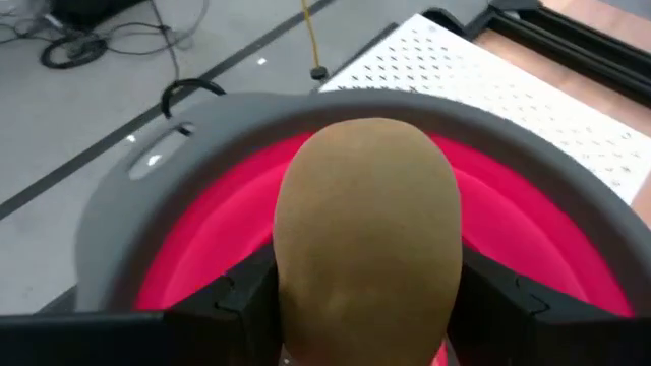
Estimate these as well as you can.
Q: How big is the gap between the gripper tips and the olive-brown oval fruit near <367, 229> (centimetres)? Round it.
A: Close to 4 cm.
